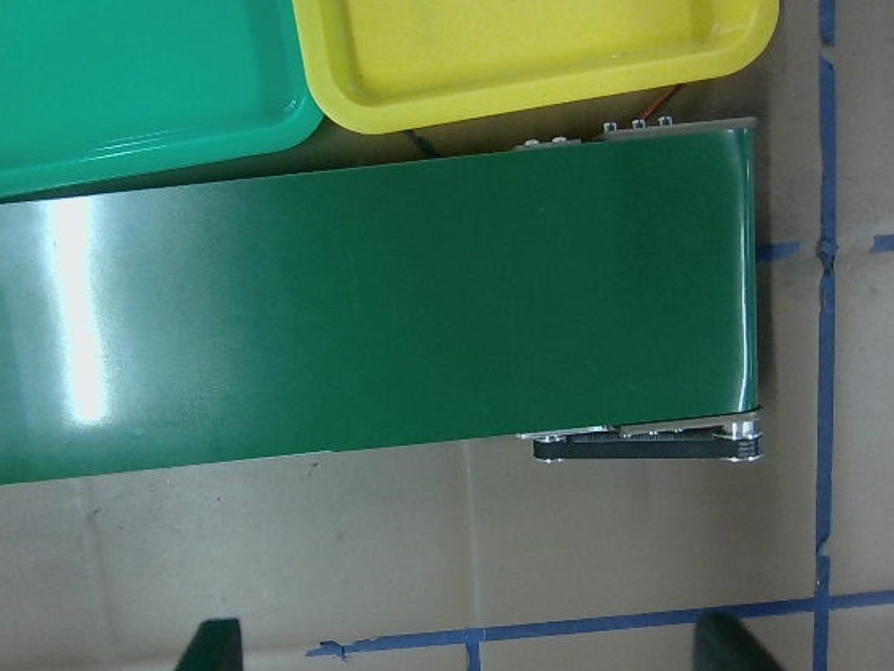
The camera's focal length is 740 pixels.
The gap from the gripper tips to the teal-green tray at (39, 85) is around 16.4 inches.
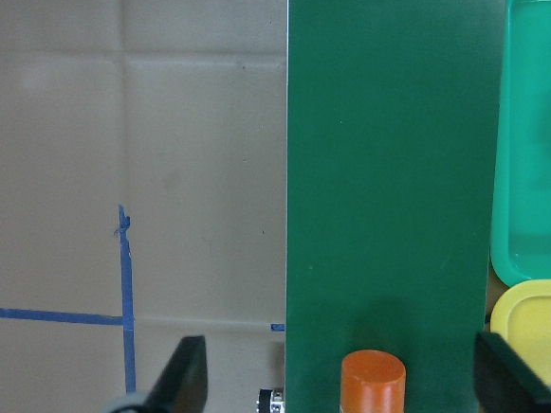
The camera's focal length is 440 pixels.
The gap from the gripper tips to the orange cylinder is around 6.9 inches.
